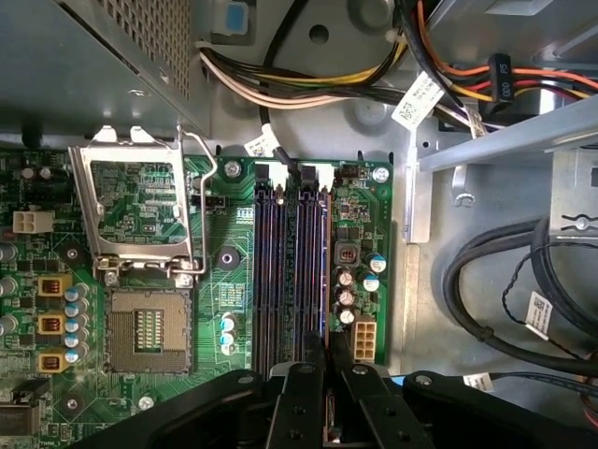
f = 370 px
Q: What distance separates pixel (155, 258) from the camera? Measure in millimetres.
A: 173 mm
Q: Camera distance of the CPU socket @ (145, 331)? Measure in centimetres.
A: 18.0 cm
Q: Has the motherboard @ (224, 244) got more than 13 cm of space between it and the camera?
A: yes
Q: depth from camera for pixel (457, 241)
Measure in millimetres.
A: 199 mm
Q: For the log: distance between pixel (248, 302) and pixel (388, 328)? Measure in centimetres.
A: 7.6 cm
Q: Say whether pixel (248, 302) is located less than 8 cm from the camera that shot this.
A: no
